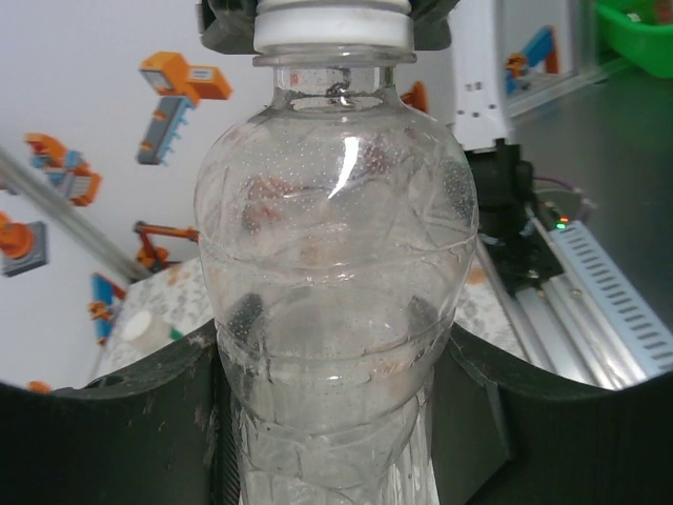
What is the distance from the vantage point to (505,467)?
63mm

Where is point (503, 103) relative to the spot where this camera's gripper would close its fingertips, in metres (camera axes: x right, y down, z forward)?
(0.180, -0.178, 0.287)

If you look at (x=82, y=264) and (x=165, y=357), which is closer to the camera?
(x=165, y=357)

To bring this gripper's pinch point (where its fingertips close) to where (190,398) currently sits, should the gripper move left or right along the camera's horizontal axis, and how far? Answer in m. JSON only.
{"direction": "left", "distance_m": 0.028}

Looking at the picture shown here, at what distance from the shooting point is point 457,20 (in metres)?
0.432

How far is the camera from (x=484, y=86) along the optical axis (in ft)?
1.404

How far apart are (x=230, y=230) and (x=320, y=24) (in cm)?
3.7

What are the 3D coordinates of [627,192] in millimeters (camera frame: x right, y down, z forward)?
(377, -79, 522)

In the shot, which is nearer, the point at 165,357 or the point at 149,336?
the point at 165,357

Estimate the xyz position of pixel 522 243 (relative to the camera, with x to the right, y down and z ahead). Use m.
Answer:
(0.245, -0.013, 0.530)

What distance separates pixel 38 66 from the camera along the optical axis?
2.216 ft

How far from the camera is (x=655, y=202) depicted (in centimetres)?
49.5

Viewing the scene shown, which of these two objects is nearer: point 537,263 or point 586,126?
point 537,263

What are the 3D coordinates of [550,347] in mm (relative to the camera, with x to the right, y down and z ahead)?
(233, 101, 437)

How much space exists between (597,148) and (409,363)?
2.151 ft

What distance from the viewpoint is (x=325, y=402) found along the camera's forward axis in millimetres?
75

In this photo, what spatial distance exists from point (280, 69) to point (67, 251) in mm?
948

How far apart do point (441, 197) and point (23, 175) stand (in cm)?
95.3

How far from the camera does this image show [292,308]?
0.069 metres

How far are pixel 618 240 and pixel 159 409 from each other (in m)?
0.558

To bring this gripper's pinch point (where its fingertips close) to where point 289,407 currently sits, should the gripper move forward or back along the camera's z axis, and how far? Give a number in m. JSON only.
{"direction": "back", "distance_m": 0.073}

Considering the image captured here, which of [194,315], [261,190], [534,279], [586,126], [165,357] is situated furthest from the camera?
[194,315]

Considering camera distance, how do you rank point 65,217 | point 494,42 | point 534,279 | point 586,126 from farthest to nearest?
point 65,217
point 586,126
point 534,279
point 494,42

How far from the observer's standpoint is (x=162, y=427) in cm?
6.6

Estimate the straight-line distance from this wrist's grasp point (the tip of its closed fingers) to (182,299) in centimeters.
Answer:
71.3

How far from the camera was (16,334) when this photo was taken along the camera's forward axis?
27.50 inches
